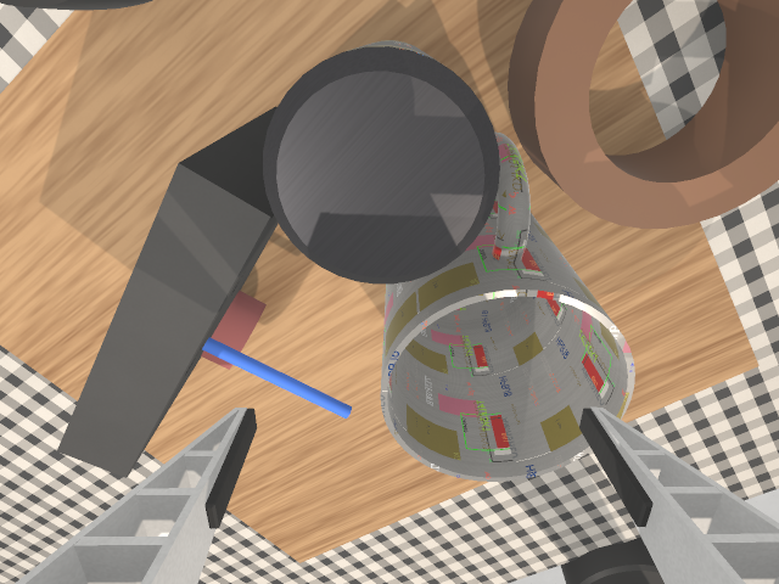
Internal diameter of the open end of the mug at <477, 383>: 3.1 inches
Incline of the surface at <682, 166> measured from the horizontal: 90°
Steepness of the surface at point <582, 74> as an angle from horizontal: 0°
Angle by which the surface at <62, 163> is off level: 0°
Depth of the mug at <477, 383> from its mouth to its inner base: 4.3 inches
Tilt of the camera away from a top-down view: 29°
